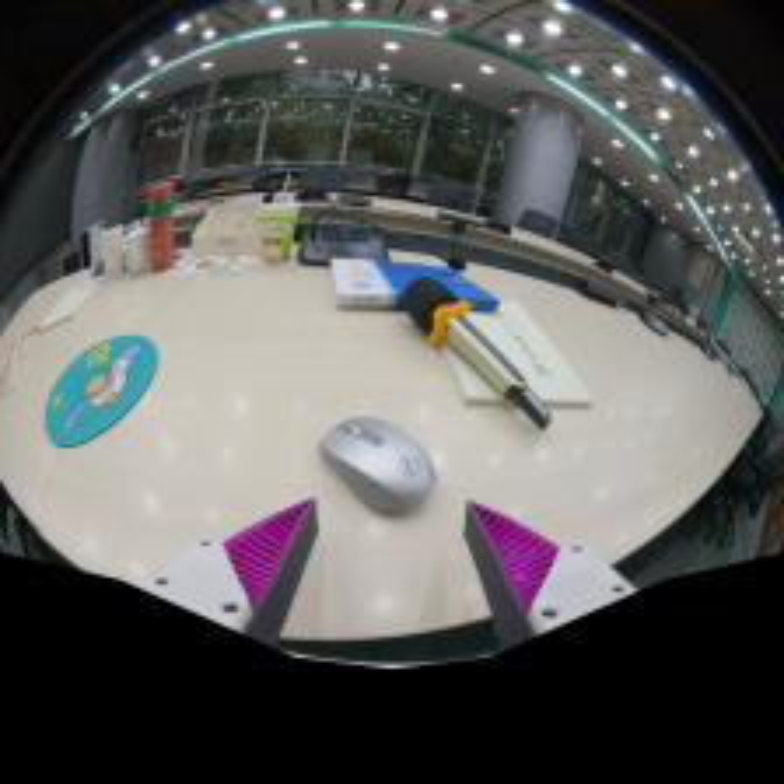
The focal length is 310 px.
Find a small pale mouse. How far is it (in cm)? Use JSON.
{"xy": [383, 463], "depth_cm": 21.9}
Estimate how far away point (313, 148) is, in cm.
359.9
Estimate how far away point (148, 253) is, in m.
0.499
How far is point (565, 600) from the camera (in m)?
0.065
